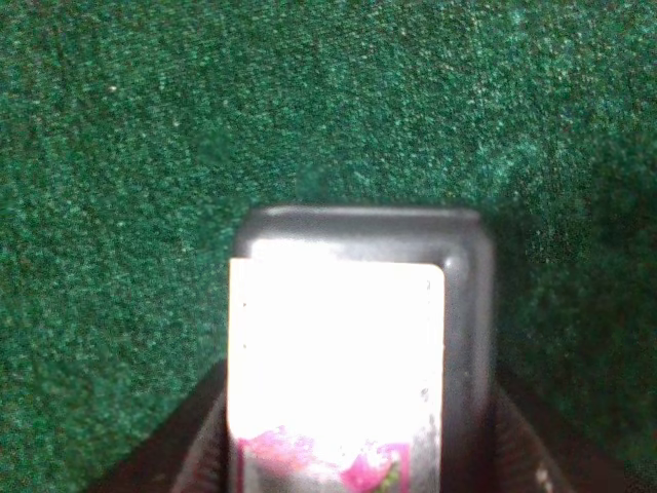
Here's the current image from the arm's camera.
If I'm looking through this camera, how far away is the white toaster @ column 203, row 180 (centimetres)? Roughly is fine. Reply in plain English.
I can't answer that: there isn't a white toaster in the photo.

Any idea how far the surface at column 566, row 367 is from the surface at column 496, row 179 (centimetres)? Roughly is fine. Reply in plain English.
About 4 centimetres apart.

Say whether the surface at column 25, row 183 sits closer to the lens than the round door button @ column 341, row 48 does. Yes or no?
I can't spot any round door button.

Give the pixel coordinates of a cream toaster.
I can't tell, because I don't see any cream toaster.

